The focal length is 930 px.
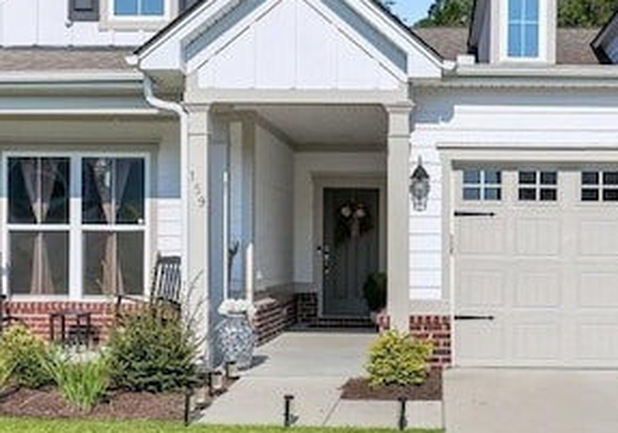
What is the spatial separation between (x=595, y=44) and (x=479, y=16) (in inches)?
156

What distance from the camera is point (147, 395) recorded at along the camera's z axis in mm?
9291

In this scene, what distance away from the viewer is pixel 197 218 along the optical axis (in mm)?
10370

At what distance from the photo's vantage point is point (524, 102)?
10.3 m

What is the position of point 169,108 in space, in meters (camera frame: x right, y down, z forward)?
(-1.56, -1.22, 10.56)

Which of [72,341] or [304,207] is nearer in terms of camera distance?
[72,341]

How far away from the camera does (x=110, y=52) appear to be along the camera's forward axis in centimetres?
1279

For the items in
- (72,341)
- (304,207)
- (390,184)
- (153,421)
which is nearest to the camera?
(153,421)

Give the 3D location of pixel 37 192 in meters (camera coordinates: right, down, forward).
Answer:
(-3.74, -0.36, 13.35)

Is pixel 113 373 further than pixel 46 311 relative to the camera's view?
No

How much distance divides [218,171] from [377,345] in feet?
10.4

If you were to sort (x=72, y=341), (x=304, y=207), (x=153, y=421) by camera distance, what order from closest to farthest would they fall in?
1. (x=153, y=421)
2. (x=72, y=341)
3. (x=304, y=207)

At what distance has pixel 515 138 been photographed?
10.4m

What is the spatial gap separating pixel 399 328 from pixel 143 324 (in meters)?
2.67

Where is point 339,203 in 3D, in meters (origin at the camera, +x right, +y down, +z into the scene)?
(0.55, -0.24, 16.62)

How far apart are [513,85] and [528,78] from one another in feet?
0.62

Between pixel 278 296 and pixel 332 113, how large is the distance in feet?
14.0

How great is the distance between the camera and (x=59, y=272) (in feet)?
43.8

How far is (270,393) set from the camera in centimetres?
969

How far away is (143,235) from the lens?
13166mm

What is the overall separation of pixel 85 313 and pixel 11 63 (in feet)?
11.4

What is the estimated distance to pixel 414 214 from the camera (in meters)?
10.5

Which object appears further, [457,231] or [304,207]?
[304,207]
